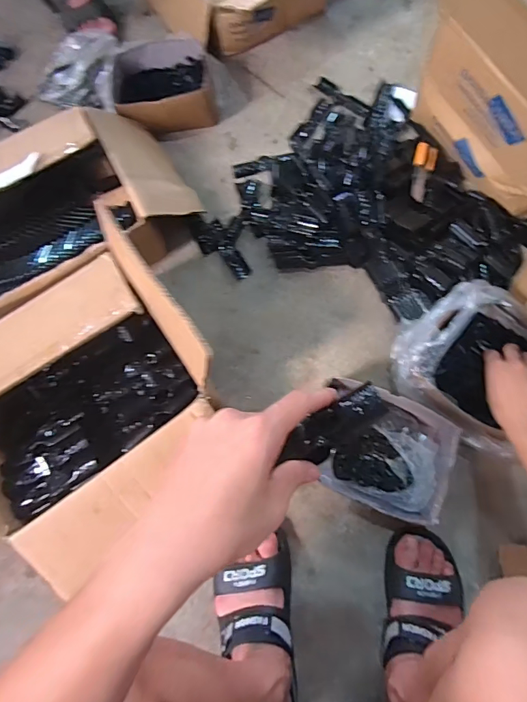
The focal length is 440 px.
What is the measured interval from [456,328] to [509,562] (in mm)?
341

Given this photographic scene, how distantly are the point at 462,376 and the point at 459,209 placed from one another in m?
0.312

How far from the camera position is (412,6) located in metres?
0.880

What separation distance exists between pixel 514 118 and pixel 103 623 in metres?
0.731

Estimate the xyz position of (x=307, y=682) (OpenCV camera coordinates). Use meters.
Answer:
(0.065, 0.448, 0.673)

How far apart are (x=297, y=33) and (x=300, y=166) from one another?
40.3 centimetres

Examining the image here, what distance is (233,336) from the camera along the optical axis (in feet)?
2.578

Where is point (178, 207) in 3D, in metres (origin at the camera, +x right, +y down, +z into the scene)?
(-0.150, -0.259, 0.769)

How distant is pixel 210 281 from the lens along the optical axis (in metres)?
0.812

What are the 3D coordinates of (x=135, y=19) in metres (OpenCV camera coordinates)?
(-0.301, -0.780, 0.963)

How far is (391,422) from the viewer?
0.705 meters

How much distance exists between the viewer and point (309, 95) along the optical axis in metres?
0.881

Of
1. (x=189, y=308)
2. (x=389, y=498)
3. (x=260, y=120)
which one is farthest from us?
(x=260, y=120)

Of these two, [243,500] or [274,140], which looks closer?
[243,500]

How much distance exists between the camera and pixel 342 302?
78.0cm

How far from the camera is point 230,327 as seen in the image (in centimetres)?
78.6

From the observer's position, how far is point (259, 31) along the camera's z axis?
0.877m

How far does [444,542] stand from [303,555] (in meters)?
0.214

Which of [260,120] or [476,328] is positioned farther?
[260,120]

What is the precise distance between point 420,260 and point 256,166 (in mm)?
374

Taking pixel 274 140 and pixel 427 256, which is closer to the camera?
pixel 427 256

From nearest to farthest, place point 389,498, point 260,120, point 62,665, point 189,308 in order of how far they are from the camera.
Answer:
point 62,665 → point 389,498 → point 189,308 → point 260,120

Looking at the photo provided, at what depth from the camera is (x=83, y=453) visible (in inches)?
26.36
